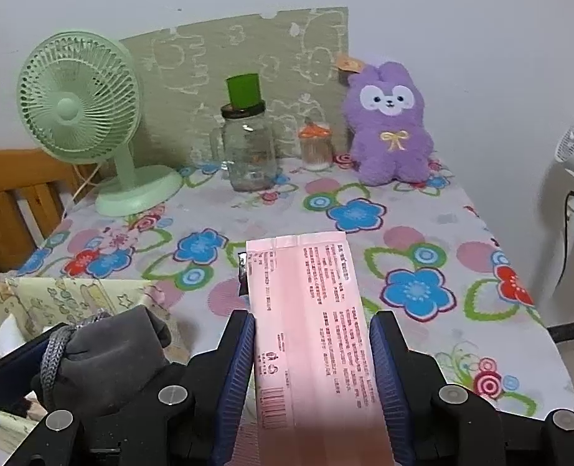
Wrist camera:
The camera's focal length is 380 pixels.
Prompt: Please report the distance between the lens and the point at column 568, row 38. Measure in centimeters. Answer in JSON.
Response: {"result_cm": 55.2}

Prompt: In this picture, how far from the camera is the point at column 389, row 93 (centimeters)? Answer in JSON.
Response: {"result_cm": 59.3}

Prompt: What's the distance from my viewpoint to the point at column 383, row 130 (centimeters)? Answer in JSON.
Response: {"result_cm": 58.1}

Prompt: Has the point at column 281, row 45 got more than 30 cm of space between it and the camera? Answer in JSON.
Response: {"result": true}

